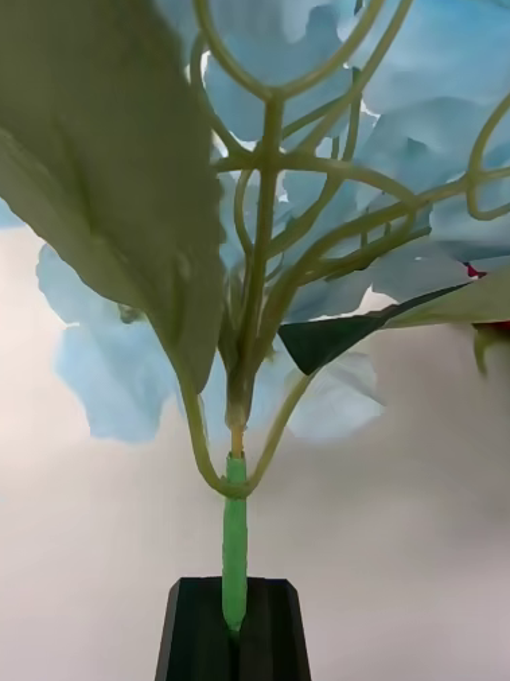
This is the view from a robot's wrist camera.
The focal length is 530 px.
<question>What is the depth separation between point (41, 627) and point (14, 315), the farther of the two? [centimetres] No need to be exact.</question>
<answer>5cm.</answer>
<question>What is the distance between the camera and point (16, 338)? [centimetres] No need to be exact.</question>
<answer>23cm.</answer>
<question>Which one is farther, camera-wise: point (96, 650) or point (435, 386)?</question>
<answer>Point (435, 386).</answer>
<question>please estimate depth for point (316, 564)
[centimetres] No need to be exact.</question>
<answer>20cm.</answer>
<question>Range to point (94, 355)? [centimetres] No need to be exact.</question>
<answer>22cm.</answer>
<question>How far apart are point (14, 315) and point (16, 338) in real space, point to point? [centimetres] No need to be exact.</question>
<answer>1cm.</answer>
